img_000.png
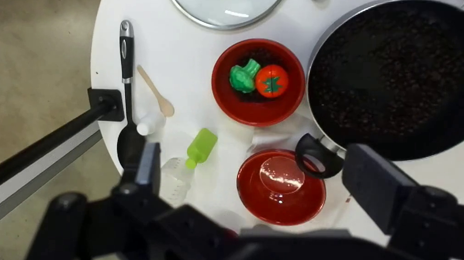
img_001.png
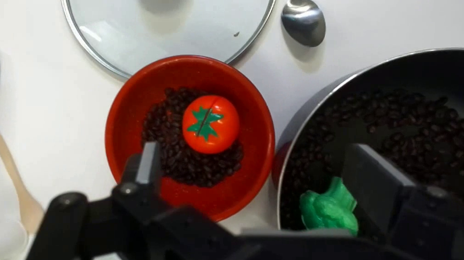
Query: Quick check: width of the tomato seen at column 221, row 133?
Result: 5.7 cm
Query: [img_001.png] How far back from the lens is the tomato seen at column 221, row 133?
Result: 32.2 cm
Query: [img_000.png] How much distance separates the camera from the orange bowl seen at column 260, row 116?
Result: 63.3 cm
